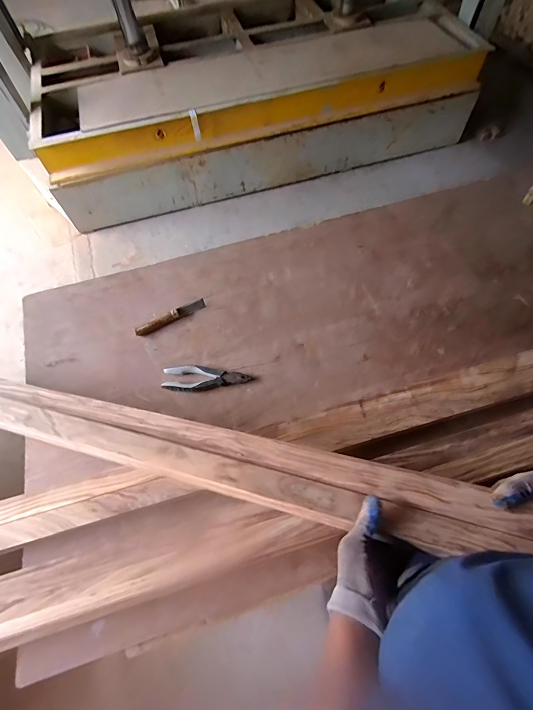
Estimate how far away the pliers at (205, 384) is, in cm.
78.6
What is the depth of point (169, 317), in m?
0.84
